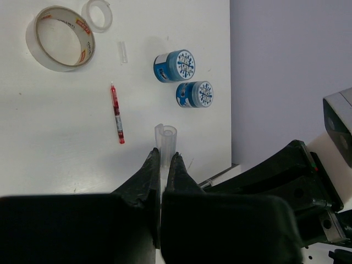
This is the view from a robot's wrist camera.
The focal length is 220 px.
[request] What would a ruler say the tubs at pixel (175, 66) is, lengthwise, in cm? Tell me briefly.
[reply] End to end, the tubs at pixel (175, 66) spans about 9.2 cm.
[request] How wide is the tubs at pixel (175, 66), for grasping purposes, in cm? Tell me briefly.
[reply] The width across the tubs at pixel (175, 66) works out to 6.1 cm.
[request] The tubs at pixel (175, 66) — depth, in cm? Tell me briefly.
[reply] From where the picture was taken, the tubs at pixel (175, 66) is about 44.1 cm away.
